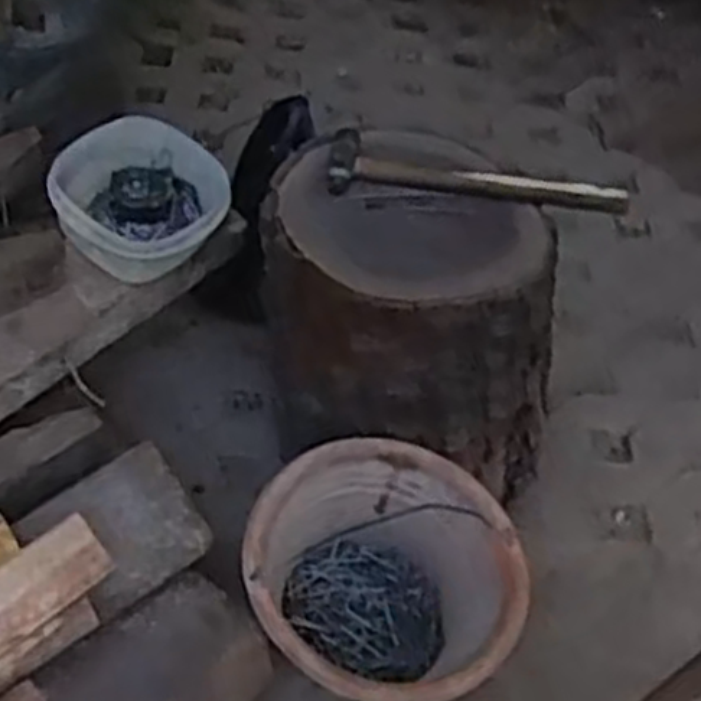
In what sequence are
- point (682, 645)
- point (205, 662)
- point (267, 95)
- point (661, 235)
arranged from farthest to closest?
1. point (267, 95)
2. point (661, 235)
3. point (682, 645)
4. point (205, 662)

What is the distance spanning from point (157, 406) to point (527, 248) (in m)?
0.474

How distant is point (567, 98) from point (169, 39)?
71.0 centimetres

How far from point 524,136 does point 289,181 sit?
94.9 centimetres

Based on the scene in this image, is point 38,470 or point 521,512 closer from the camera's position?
point 38,470

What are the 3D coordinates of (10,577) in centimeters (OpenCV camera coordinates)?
(-26.6, 17.9, 83.1)

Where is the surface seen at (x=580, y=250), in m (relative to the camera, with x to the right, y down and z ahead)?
(0.309, -0.139, 1.539)

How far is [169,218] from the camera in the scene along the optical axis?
3.663 feet

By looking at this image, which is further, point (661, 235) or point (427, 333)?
point (661, 235)

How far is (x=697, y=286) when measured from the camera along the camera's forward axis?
158.4 centimetres

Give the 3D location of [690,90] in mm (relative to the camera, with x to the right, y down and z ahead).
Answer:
(590, -461, 1998)

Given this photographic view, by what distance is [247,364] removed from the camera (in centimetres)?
140.7

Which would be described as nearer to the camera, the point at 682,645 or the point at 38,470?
the point at 38,470

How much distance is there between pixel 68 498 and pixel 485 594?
44.0 centimetres

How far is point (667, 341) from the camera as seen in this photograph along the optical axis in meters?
1.512

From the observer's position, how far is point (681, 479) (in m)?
1.375

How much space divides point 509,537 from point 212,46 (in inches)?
45.28

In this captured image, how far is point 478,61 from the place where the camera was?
202.1 centimetres

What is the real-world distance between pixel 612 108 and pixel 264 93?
0.619 metres

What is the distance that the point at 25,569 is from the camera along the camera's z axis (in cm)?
83.8

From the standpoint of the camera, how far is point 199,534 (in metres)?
1.011

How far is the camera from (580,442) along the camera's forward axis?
136.8cm

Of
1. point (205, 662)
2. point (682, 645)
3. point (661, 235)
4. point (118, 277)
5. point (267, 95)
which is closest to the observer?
point (205, 662)
